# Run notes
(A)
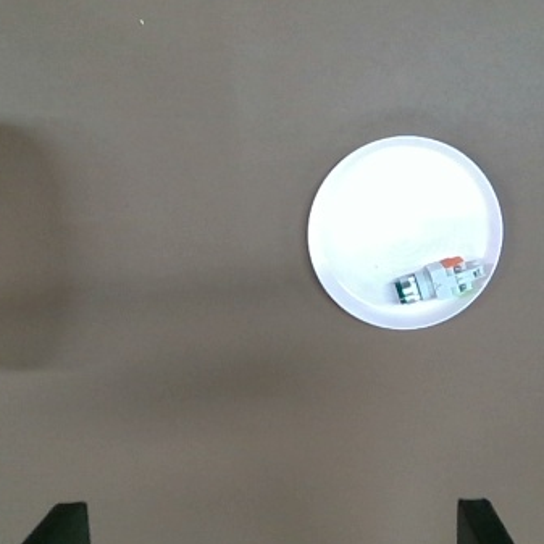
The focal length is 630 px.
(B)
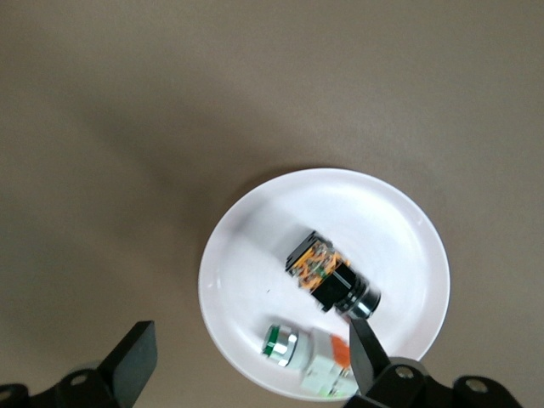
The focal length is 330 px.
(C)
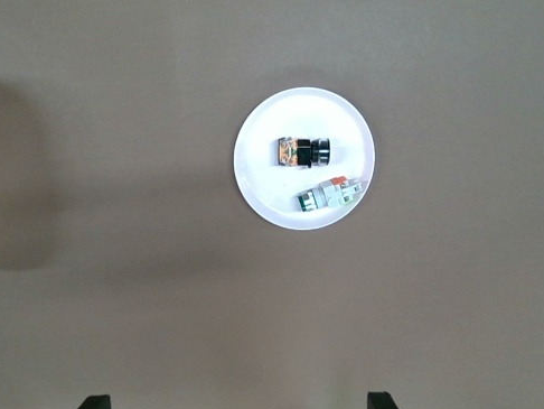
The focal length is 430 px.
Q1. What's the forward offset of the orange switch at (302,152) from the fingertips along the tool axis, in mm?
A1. 395 mm more.

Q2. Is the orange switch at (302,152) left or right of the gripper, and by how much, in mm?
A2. Approximately 58 mm right.

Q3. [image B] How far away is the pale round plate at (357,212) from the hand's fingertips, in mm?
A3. My estimate: 117 mm.

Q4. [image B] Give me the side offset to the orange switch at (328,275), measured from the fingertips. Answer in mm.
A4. 48 mm right or so.

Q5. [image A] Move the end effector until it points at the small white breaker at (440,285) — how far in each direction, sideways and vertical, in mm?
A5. Move 130 mm right and 12 mm up to align with the small white breaker at (440,285).

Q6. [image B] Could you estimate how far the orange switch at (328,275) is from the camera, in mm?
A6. About 223 mm.

